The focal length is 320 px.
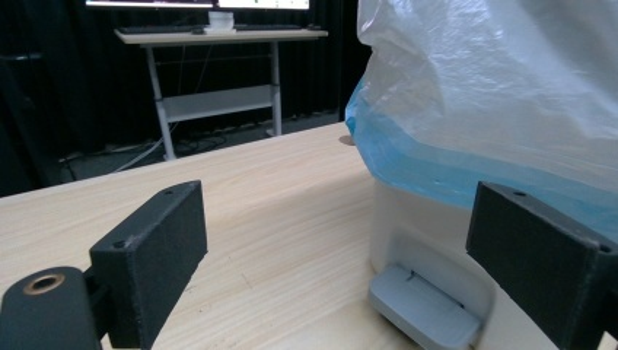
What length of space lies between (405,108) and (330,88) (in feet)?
8.800

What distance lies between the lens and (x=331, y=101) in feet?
9.230

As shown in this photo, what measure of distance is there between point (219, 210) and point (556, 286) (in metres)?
0.321

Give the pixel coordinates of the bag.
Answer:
(503,88)

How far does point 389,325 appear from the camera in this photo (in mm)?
224

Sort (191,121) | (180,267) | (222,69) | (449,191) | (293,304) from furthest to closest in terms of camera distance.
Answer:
(191,121)
(222,69)
(293,304)
(449,191)
(180,267)

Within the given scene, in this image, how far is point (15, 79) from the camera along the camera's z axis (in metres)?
1.094

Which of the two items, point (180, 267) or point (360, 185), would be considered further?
point (360, 185)

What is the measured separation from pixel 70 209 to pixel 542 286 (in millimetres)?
425

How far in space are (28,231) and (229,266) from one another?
0.718ft

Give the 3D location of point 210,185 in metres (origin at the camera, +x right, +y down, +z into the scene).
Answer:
(-0.122, 0.015, 0.399)

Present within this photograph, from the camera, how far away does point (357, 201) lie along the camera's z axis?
370mm

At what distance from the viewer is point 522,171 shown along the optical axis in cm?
12.0

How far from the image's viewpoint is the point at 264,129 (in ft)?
8.221

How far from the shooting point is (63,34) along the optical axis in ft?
5.586

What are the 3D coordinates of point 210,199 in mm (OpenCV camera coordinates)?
(-114, 29, 371)

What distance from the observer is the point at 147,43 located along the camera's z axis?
142.2cm

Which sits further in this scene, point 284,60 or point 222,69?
point 284,60
